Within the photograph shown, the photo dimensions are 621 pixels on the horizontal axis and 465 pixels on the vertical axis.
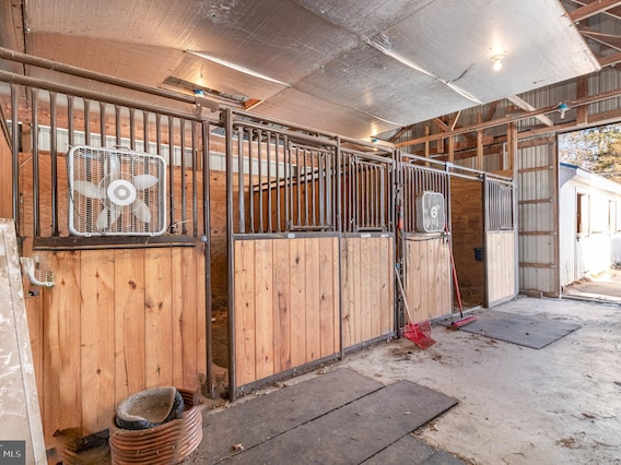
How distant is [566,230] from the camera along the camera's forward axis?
7.02 m

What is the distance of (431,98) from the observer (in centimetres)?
402

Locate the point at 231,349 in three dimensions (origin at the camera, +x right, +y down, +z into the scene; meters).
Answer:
(-0.58, 0.86, 2.33)

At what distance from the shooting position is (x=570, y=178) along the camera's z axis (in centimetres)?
686

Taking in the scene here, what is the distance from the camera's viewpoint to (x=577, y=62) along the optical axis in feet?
11.3

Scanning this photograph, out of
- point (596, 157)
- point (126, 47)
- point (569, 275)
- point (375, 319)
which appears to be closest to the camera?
point (126, 47)

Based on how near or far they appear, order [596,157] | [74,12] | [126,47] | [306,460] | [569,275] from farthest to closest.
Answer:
1. [596,157]
2. [569,275]
3. [126,47]
4. [74,12]
5. [306,460]

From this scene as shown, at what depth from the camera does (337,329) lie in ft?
10.1

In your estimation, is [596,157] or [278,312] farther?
[596,157]

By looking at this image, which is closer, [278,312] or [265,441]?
[265,441]

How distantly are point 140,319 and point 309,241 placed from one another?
147 centimetres

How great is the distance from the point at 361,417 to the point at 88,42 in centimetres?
341

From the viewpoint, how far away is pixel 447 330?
161 inches

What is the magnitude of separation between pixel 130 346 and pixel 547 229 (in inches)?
272

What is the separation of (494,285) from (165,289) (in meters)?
5.27

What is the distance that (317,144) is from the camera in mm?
3182

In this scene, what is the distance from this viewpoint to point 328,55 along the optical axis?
289 centimetres

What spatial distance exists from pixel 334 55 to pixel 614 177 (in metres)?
14.8

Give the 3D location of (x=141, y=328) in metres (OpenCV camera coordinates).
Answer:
(-1.06, 0.60, 1.97)

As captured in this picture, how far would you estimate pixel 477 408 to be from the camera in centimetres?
223

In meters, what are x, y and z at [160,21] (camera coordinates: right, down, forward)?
(-1.09, -1.53, 2.30)

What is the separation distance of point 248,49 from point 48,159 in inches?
94.3

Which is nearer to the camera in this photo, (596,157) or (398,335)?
(398,335)
